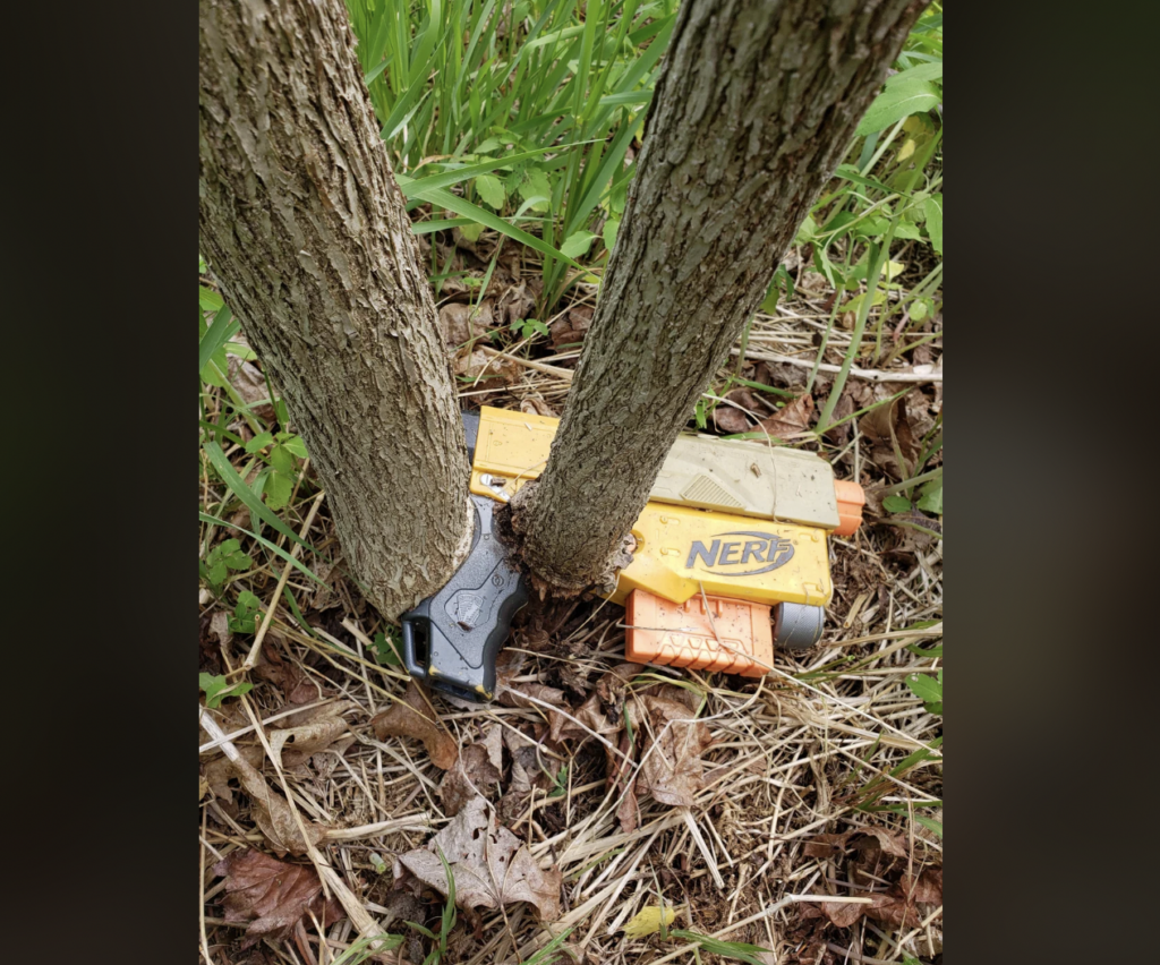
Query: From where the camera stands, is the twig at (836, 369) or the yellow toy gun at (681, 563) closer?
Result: The yellow toy gun.
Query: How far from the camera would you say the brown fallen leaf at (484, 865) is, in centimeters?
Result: Around 61.5 centimeters.
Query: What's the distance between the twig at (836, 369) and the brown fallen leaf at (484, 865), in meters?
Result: Around 0.520 meters.
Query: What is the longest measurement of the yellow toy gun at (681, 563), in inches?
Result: Around 13.7 inches.
